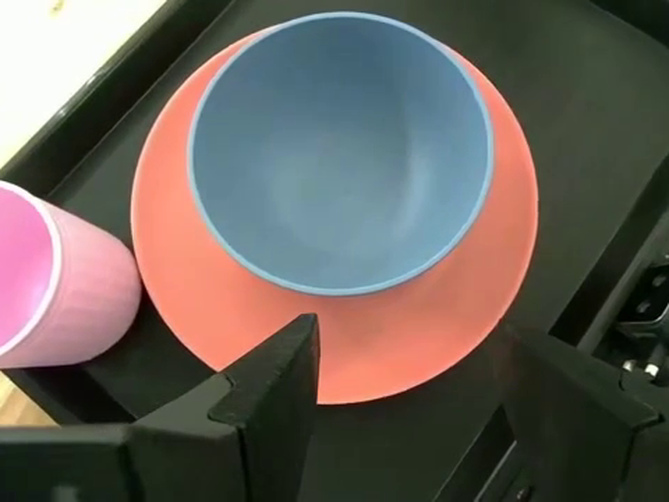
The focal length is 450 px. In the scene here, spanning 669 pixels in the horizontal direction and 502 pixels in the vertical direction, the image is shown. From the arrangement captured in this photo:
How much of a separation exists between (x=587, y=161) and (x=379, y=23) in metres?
0.164

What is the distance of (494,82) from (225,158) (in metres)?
0.190

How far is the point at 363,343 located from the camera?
25.5 cm

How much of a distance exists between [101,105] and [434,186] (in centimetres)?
23.1

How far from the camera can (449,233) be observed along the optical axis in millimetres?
211

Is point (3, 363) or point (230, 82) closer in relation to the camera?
point (3, 363)

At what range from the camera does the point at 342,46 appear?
0.251m

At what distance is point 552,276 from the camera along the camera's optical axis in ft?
0.891

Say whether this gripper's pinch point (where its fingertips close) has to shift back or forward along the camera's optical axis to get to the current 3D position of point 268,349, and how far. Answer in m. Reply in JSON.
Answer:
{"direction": "back", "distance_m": 0.022}

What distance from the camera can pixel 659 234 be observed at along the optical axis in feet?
0.822

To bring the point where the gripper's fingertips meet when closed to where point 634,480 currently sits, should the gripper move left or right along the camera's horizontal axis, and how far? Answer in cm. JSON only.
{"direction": "right", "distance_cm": 2.2}

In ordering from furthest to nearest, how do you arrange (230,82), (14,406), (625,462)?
(14,406)
(230,82)
(625,462)

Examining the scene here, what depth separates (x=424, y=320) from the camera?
25.2 cm

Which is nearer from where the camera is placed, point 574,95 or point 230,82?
point 230,82

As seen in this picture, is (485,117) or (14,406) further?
(14,406)

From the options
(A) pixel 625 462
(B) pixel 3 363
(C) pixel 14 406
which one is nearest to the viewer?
(A) pixel 625 462

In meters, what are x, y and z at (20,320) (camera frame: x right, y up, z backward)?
(-0.180, -0.040, -0.270)

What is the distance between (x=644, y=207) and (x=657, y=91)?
8.9 cm

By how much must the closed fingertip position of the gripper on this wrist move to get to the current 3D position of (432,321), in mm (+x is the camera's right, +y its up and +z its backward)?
(38, -19, -142)

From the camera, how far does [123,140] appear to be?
1.048 feet

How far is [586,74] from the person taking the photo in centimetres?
30.0

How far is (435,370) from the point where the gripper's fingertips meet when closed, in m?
0.144

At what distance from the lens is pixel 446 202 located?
0.239 meters

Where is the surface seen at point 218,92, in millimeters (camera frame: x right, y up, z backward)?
(-59, 81, -237)

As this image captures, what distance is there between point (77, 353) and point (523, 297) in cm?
25.5

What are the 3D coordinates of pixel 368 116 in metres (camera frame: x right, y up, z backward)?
(0.022, 0.083, -0.279)

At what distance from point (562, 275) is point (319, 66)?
19.3 cm
